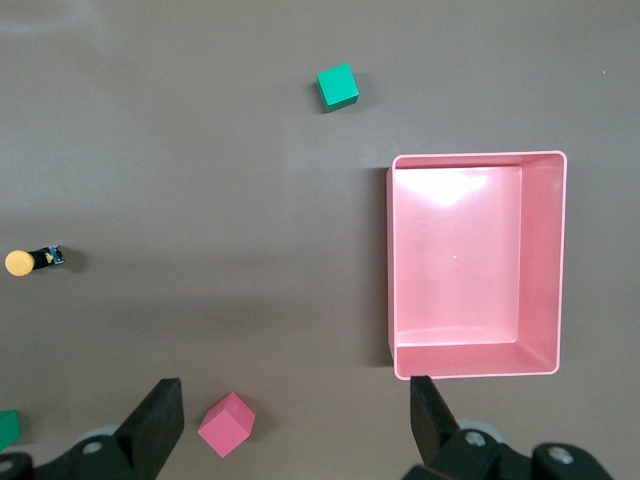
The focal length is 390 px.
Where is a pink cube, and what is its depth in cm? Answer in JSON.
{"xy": [227, 424], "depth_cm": 60.4}
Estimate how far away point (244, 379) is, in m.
0.661
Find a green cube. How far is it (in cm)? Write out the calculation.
Pixel: (336, 82)
Edges: (331, 68), (344, 106)
Span in pixels = √((344 - 331)² + (106 - 68)²) = 40 px
Physical span ≈ 5.8 cm
Distance from the camera = focal length · physical span / span in pixels = 390 · 5.8 / 40 = 56.5 cm
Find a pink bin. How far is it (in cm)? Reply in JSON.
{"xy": [476, 219], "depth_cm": 63.0}
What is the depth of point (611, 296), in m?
0.647
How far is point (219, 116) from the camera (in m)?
0.613
